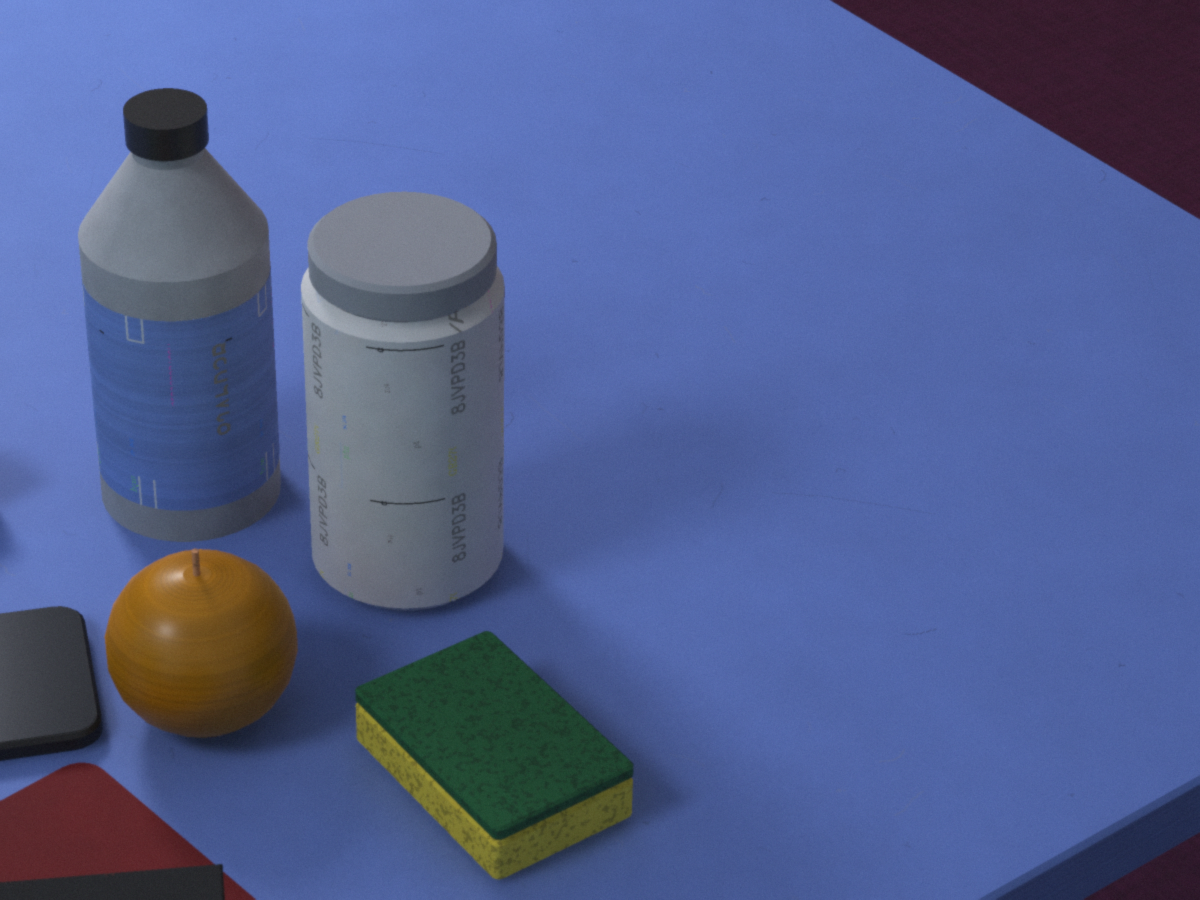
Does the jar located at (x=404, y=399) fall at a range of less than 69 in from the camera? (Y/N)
Y

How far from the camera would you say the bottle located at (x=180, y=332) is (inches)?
43.3 in.

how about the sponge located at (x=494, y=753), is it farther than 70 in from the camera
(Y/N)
N

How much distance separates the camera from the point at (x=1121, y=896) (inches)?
About 79.6 in.

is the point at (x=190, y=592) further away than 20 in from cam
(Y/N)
Y

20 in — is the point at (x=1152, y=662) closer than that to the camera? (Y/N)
N

